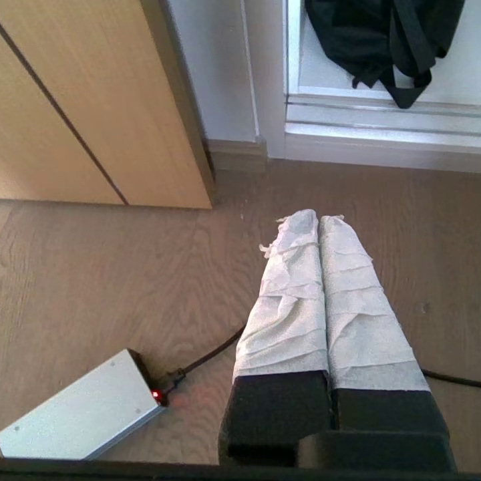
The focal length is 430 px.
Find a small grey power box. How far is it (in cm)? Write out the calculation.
Position in the image: (101, 408)
Opposite edges: (60, 391), (101, 453)
Span in the image = √((101 - 60)² + (453 - 391)²) = 74 px
Real span ≈ 10.7 cm
Distance = focal length · real span / span in the image = 430 · 10.7 / 74 = 62.2 cm
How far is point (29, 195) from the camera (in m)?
0.760
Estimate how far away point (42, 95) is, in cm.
52.0
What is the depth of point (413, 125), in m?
0.768
